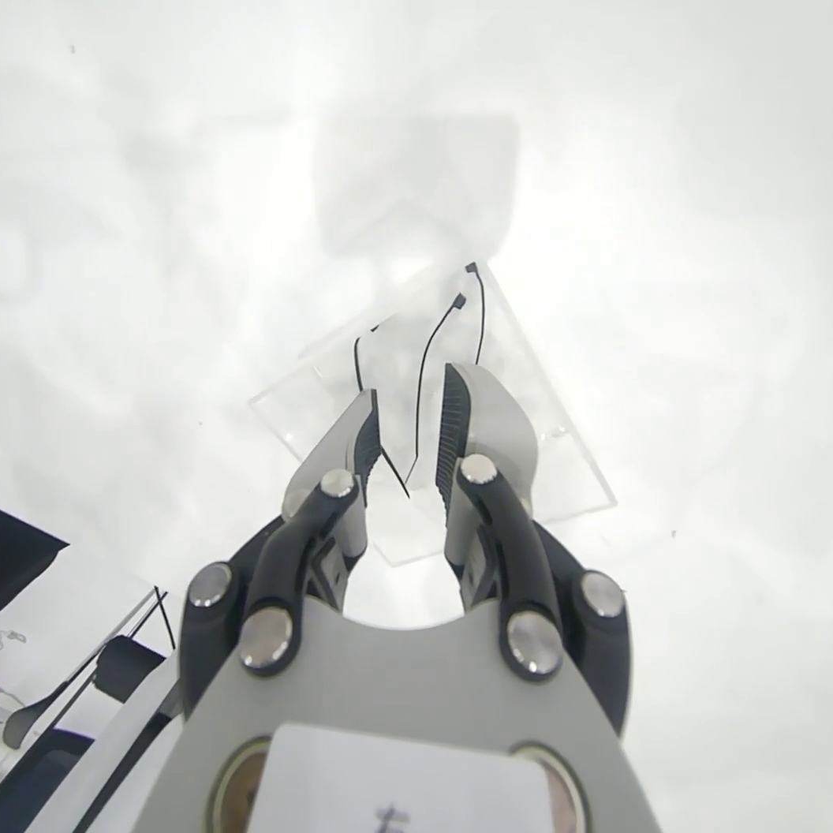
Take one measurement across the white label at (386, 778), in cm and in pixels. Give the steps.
Actual size ≈ 3.8 cm
Edge pixels: (262, 778), (546, 778)
Apparent size = 546 - 262 = 284 px
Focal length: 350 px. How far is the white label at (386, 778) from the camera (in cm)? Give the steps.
Distance from the camera = focal length · actual size / apparent size = 350 · 3.8 / 284 = 4.7 cm
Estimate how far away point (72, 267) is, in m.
0.16
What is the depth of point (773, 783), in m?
0.24
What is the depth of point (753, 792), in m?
0.25
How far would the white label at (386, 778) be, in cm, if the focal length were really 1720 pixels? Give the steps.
Distance from the camera = focal length · actual size / apparent size = 1720 · 3.8 / 284 = 23.0 cm
